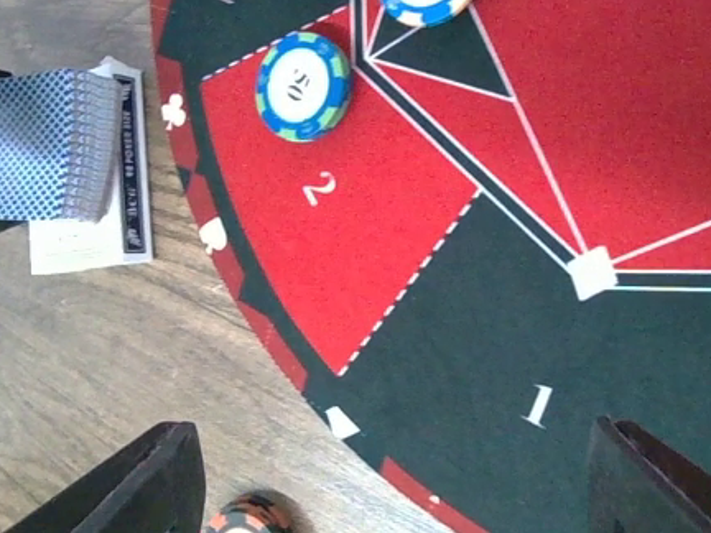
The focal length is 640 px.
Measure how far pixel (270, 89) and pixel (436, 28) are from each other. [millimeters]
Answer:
67
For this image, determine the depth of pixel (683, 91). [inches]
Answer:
7.0
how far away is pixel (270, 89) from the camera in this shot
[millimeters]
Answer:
242
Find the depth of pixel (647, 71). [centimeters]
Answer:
18.3
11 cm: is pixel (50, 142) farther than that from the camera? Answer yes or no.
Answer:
Yes
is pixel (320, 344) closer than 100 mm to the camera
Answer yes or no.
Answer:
No
